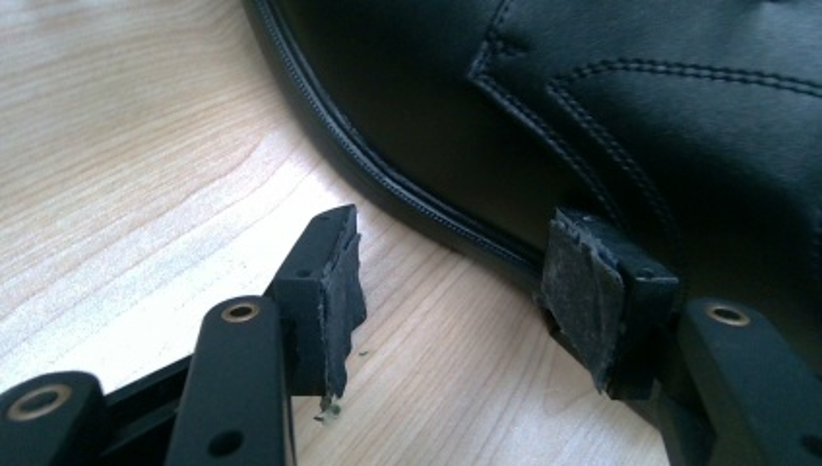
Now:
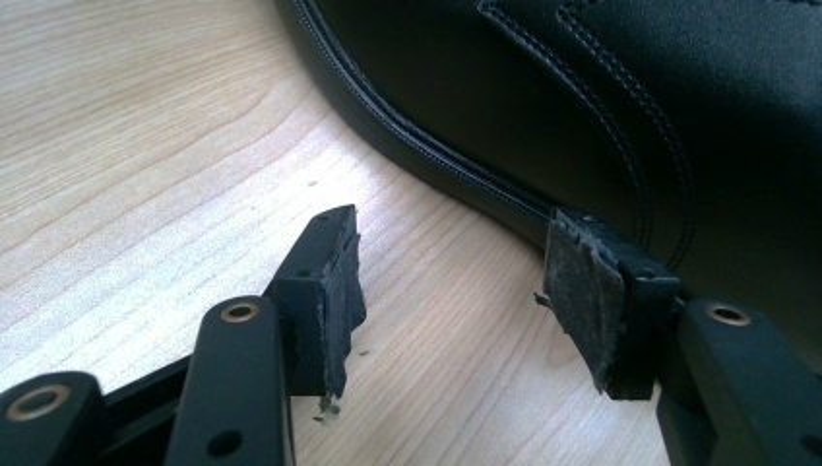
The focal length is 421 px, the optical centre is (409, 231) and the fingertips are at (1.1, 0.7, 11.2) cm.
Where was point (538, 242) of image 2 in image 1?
[528, 288]
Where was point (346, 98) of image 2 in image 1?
[337, 150]
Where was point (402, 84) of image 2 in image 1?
[393, 140]
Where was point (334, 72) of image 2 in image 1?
[324, 125]
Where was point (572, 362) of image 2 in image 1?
[566, 410]
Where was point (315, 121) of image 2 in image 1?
[305, 172]
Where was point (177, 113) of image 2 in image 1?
[166, 170]
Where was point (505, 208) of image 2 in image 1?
[496, 258]
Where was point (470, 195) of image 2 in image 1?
[462, 244]
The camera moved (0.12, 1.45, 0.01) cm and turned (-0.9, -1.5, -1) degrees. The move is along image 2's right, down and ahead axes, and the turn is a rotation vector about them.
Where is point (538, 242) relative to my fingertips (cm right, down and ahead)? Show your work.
Match in image 1: (528, 288)
Lens distortion: small
Corrected for the turn = (528, 288) rotated by (0.9, 1.5, 1) degrees = (539, 284)
Disparity in y = 284 − 242 = 42 px
Pixels from centre = 284 − 231 = 53 px
Depth = (focal length × move down − pixels from centre × move ahead) / disparity = (421 × 1.45 − 53 × 0.01) / 42 = (610.45 − 0.53) / 42 = 609.92 / 42 = 14.5 cm
Right of the camera = (x − centre x) × depth / focal length = (538 − 409) × 14.5 / 421 = 4.4 cm
Down from the camera = (y − centre y) × depth / focal length = (242 − 231) × 14.5 / 421 = 0.4 cm
Offset = (right, down, depth) − fingertips = (4.4, 0.4, 14.5) − (1.1, 0.7, 11.2) = (3.3, -0.3, 3.3) cm
If I closed now, would that point be between the fingertips? no
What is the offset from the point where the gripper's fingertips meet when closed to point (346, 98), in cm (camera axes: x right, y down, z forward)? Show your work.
Match in image 1: (337, 150)
Lens distortion: small
Corrected for the turn = (337, 150) rotated by (0.9, 1.5, 1) degrees = (350, 142)
Disparity in y = 142 − 98 = 44 px
Pixels from centre = 142 − 231 = -89 px
Depth = (focal length × move down − pixels from centre × move ahead) / disparity = (421 × 1.45 − (-89) × 0.01) / 44 = (610.45 − (-0.89)) / 44 = 611.34 / 44 = 13.9 cm
Right of the camera = (x − centre x) × depth / focal length = (346 − 409) × 13.9 / 421 = -2.1 cm
Down from the camera = (y − centre y) × depth / focal length = (98 − 231) × 13.9 / 421 = -4.4 cm
Offset = (right, down, depth) − fingertips = (-2.1, -4.4, 13.9) − (1.1, 0.7, 11.2) = (-3.2, -5.1, 2.7) cm
If I closed now, would that point be between the fingertips? no
